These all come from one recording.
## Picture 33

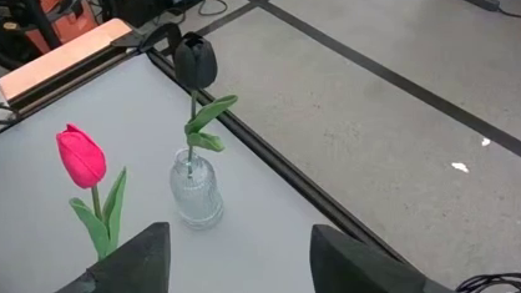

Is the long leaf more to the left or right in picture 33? left
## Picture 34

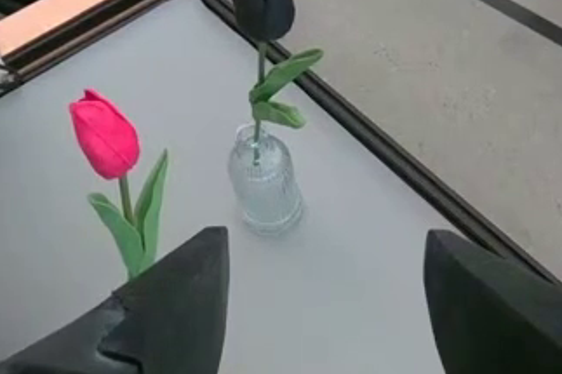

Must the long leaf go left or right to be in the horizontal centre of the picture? right
